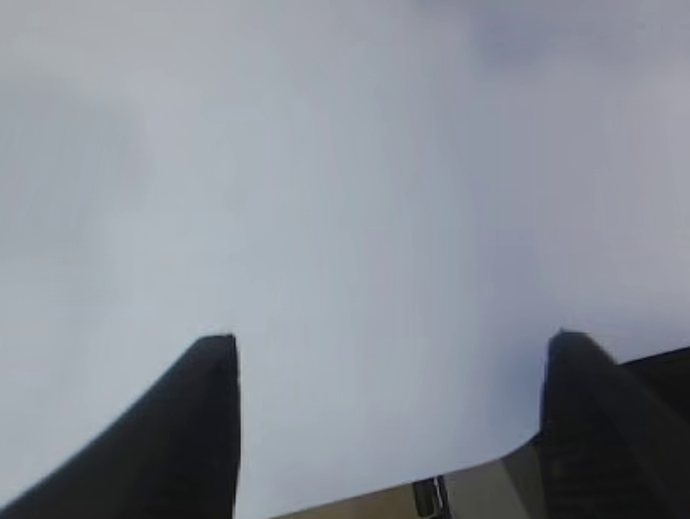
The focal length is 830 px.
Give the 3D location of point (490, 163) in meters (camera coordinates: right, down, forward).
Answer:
(0.056, -0.036, 0.314)

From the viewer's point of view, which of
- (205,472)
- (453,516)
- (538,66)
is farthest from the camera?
(453,516)

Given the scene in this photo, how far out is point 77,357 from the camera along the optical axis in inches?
12.84

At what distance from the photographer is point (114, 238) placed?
32.0 cm

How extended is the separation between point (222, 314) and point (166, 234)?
3.7cm

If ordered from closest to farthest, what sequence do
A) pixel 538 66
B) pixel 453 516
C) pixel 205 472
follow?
pixel 205 472
pixel 538 66
pixel 453 516

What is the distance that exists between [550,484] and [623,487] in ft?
0.10

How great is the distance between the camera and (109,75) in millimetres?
312

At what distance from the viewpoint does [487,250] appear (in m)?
0.32

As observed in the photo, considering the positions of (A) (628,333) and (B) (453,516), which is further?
(B) (453,516)

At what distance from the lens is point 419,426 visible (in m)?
0.33

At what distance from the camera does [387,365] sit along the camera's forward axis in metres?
0.33

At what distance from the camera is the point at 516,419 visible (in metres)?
0.33

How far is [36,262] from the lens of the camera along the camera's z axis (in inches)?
12.67

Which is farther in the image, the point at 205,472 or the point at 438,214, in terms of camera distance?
the point at 438,214

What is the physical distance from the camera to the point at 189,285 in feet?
1.06

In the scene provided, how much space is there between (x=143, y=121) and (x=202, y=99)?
2.4cm

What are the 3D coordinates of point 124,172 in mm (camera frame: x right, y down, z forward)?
(-83, -33, 317)

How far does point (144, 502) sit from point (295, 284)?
240 mm

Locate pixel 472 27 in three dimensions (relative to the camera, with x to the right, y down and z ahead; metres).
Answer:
(0.048, -0.088, 0.308)

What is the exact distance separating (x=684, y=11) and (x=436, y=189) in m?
0.12

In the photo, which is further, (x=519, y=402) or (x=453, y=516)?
(x=453, y=516)
